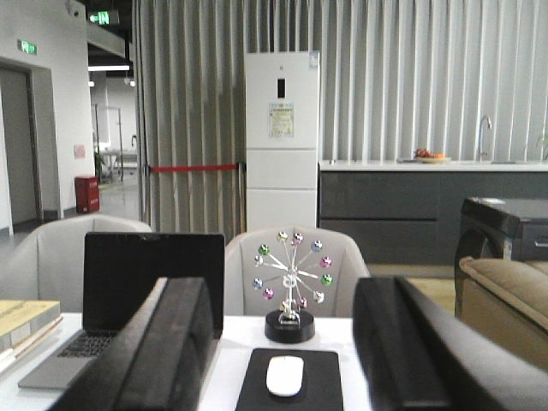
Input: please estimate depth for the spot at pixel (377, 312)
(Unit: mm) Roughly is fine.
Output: about 97mm
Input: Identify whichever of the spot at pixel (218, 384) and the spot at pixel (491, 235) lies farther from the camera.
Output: the spot at pixel (491, 235)
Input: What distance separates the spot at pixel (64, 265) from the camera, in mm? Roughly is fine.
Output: about 1281mm
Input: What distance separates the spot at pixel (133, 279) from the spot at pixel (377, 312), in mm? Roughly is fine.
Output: about 871mm
